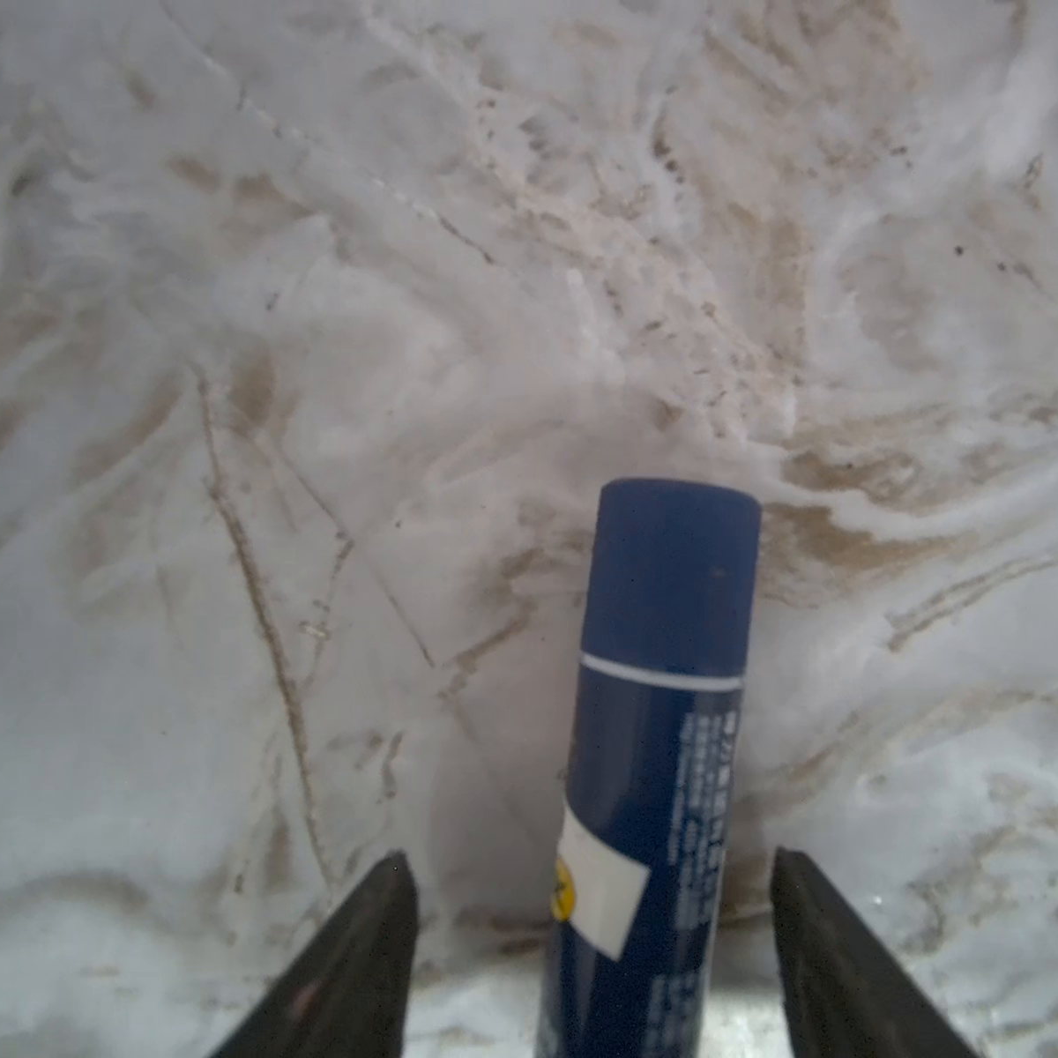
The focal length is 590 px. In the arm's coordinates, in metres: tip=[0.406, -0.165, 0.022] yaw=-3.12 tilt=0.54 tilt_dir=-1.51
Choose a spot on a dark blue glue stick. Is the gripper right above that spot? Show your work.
Dark blue glue stick: pixel (641, 846)
Spot straight below the gripper: (592, 901)
Offset right in the image ≈ 0.006 m
Offset up in the image ≈ 0.015 m
Image right, in the arm's axes = (cos(yaw), sin(yaw)) = (cos(-3.12), sin(-3.12)) = (-1.000, -0.022)
Image up, in the arm's axes = (-sin(yaw), cos(yaw)) = (0.022, -1.000)
Move = offset right · image right + offset up · image up = 0.006 · (-1.000, -0.022) + 0.015 · (0.022, -1.000) = (-0.006, -0.015) m
New position = tip + move = (0.406, -0.165) + (-0.006, -0.015) = (0.400, -0.180) m
Distance to move = √((-0.006)² + (-0.015)²) = 0.016 m
Lined up (within 0.02 m)? 0.016 < 0.02, so yes
